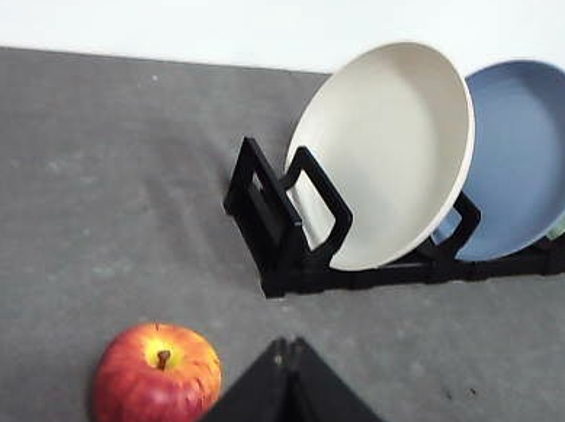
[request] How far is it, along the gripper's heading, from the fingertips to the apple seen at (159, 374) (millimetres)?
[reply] 194 millimetres
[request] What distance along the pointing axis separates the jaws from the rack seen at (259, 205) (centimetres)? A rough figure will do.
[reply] 41 centimetres
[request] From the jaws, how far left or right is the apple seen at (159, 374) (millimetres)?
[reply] left: 70 millimetres
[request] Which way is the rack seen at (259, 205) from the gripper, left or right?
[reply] left
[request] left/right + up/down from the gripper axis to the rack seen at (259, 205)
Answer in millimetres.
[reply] left: 24 millimetres; down: 105 millimetres
